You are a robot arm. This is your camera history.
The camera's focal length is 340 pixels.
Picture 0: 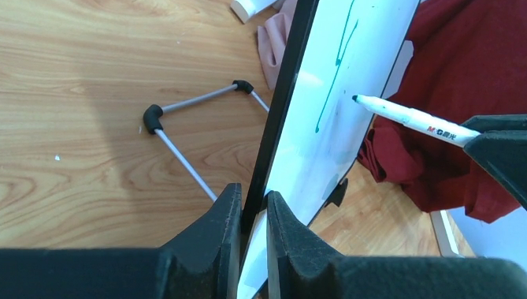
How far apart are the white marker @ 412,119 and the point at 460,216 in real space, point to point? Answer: about 76.6 centimeters
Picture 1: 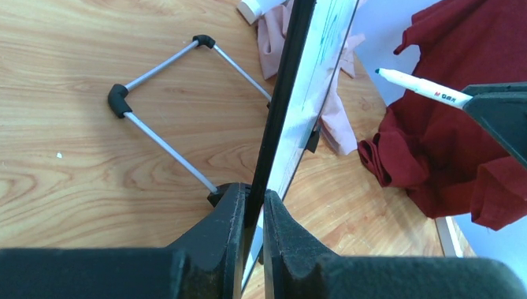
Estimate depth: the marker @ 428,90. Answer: about 23.0 centimeters
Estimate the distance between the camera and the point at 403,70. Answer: about 78.4 centimeters
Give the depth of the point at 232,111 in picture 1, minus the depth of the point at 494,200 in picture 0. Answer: -11.4 centimeters
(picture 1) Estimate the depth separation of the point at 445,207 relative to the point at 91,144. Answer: about 37.5 centimeters
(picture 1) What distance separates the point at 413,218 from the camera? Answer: about 55.9 centimeters
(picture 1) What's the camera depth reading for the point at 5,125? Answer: about 17.3 centimeters
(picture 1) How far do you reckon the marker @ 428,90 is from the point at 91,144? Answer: about 22.0 centimeters
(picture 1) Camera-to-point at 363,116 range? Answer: about 62.6 centimeters
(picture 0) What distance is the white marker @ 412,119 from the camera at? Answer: about 17.7 centimeters
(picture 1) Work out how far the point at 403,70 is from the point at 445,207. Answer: about 34.6 centimeters
